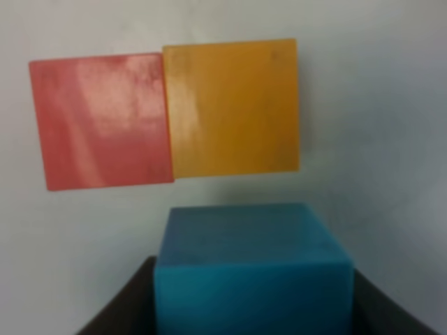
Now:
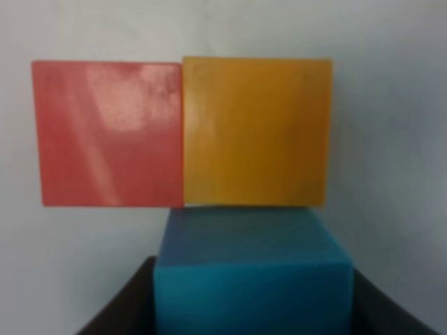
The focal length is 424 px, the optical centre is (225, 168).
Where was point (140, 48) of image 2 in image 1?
[126, 44]
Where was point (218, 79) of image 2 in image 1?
[196, 63]
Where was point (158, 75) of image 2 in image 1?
[141, 64]
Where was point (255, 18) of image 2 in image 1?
[229, 10]
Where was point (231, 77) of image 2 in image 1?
[207, 61]
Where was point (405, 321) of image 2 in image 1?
on the gripper
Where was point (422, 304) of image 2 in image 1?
on the gripper
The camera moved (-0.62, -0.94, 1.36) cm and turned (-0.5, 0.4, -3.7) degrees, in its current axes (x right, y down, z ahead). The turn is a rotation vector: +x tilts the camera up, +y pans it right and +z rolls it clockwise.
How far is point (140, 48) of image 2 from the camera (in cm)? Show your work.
Same point in image 1: (126, 44)
Lens distortion: small
With the camera's turn undone = (126, 44) rotated by (0.5, -0.4, 3.7) degrees = (131, 34)
Disparity in y = 34 - 48 = -14 px
Pixels from centre = 34 - 168 = -134 px
Depth = (focal length * move down - pixels from centre * move ahead) / disparity = (424 * (-0.94) - (-134) * 1.36) / (-14) = (-398.56 - (-182.24)) / (-14) = -216.32 / (-14) = 15.5 cm
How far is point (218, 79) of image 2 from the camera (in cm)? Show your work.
Same point in image 1: (196, 63)
Lens distortion: small
With the camera's turn undone = (196, 63) rotated by (0.5, -0.4, 3.7) degrees = (200, 57)
Disparity in y = 57 - 79 = -22 px
Pixels from centre = 57 - 168 = -111 px
Depth = (focal length * move down - pixels from centre * move ahead) / disparity = (424 * (-0.94) - (-111) * 1.36) / (-22) = (-398.56 - (-150.96)) / (-22) = -247.6 / (-22) = 11.3 cm
